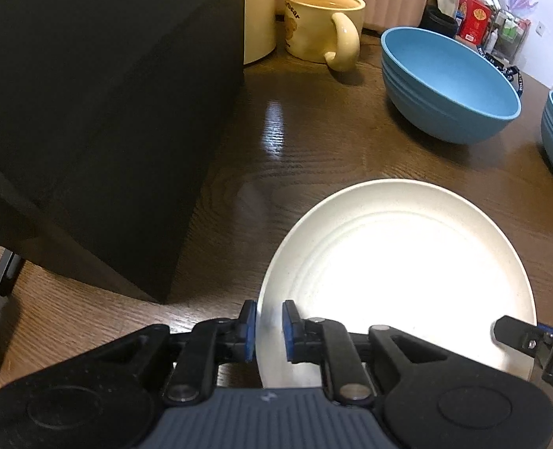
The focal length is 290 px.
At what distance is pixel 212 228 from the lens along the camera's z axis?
0.207m

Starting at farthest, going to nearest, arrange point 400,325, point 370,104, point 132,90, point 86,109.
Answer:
point 370,104
point 400,325
point 132,90
point 86,109

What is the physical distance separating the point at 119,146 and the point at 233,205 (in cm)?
11.4

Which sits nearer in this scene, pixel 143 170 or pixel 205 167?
pixel 143 170

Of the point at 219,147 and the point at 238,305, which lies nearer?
the point at 238,305

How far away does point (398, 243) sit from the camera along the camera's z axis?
0.187 metres

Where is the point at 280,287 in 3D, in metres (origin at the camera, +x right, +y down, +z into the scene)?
(0.002, 0.035, 0.162)

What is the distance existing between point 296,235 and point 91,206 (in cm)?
11.1

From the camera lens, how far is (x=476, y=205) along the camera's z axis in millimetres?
217

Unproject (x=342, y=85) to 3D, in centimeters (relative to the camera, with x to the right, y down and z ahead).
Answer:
(7.2, -15.1, 28.9)

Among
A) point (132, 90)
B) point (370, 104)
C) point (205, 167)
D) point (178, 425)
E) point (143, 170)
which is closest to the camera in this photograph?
point (178, 425)

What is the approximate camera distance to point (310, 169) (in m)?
0.232

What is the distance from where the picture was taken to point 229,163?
0.236 meters

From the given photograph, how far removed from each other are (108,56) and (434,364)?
147mm

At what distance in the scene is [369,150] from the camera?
24.3 centimetres

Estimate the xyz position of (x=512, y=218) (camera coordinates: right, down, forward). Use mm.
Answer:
(223, -8, 212)

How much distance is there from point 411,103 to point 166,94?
0.621 ft

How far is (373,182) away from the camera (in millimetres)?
183

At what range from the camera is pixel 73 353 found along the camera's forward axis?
16.0 cm

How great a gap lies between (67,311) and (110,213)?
128 millimetres

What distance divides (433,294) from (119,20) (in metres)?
0.227

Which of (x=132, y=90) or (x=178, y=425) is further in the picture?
(x=132, y=90)

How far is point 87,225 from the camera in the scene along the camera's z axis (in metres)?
0.097
